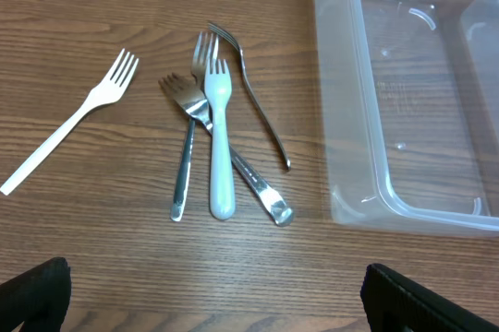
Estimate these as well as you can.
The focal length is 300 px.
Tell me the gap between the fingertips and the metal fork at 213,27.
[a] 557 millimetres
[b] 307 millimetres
b
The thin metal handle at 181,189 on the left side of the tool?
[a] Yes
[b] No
a
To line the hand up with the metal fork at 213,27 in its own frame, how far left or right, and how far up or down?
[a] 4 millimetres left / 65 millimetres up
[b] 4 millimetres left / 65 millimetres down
a
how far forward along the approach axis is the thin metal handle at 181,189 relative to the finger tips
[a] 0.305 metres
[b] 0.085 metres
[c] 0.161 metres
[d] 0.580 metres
c
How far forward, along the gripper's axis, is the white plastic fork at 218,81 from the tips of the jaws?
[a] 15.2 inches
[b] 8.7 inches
b
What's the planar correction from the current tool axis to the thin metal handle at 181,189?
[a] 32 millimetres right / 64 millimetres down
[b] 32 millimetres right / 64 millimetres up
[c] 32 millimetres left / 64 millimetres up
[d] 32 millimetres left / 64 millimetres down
d
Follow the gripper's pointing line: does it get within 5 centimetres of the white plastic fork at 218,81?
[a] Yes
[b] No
a
